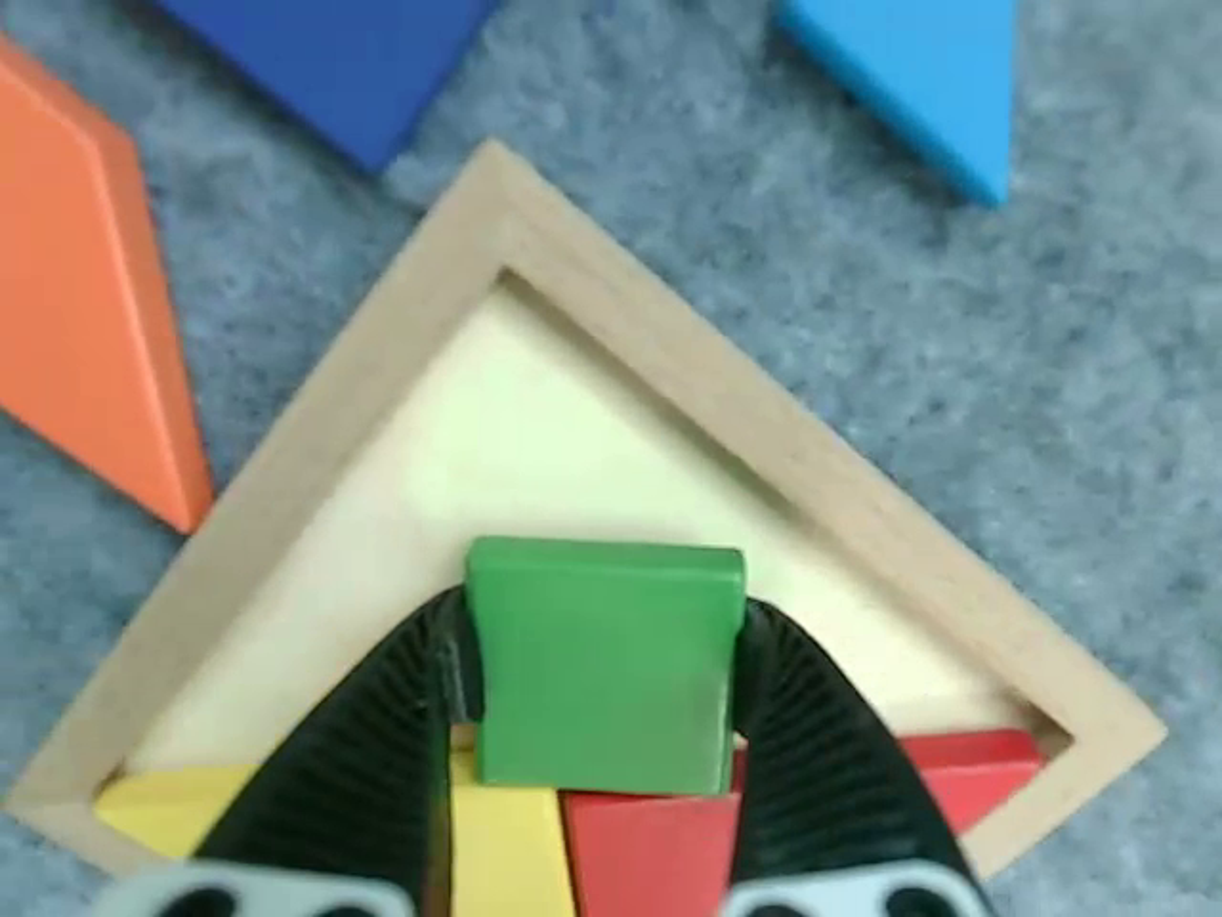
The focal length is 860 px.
The true width of the green square seen at x=604, y=639 is 3 cm.
The camera is separated from the light blue triangle seen at x=927, y=62 by 9 cm.
From the green square seen at x=604, y=639 to the light blue triangle seen at x=927, y=62 it is 8 cm.
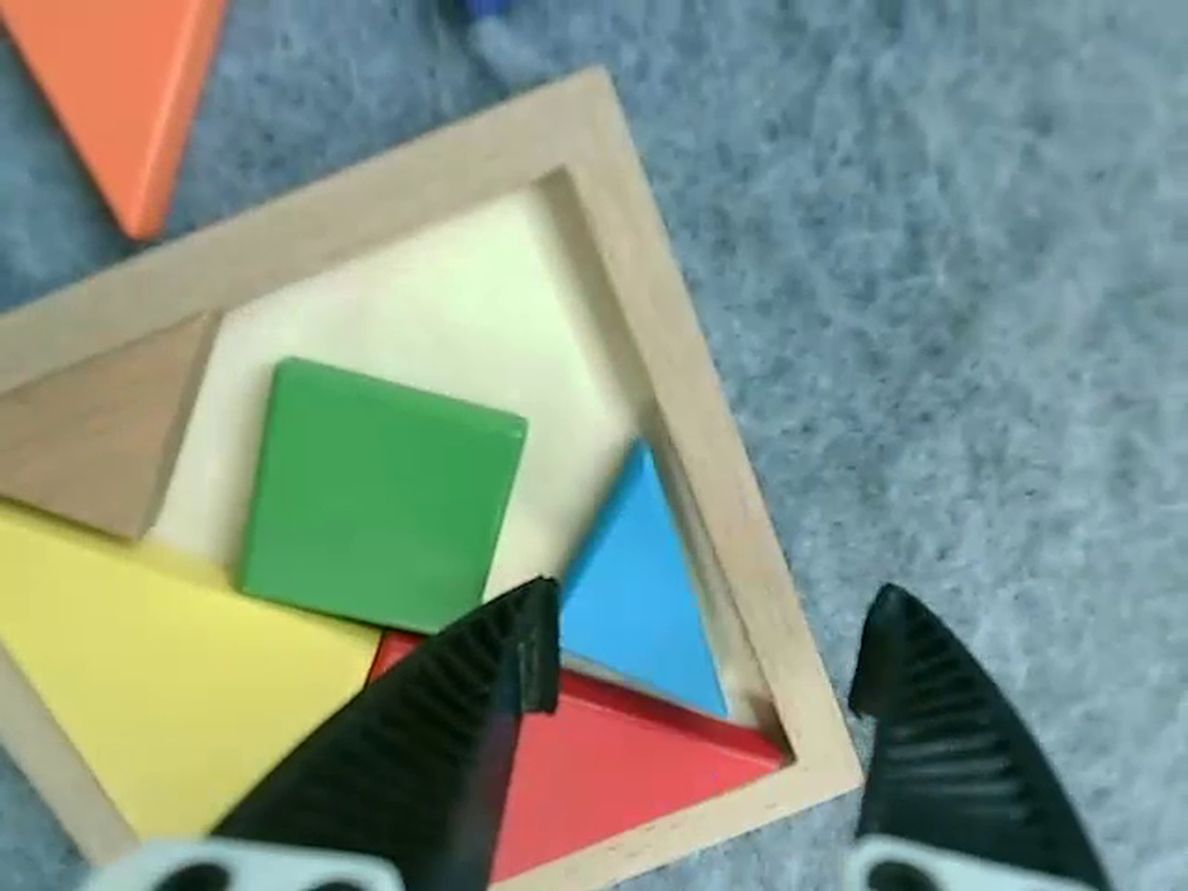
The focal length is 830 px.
The camera is separated from the wood-coloured triangle seen at x=88, y=431 by 11 cm.
From the green square seen at x=385, y=477 to the light blue triangle seen at x=628, y=617 it is 4 cm.
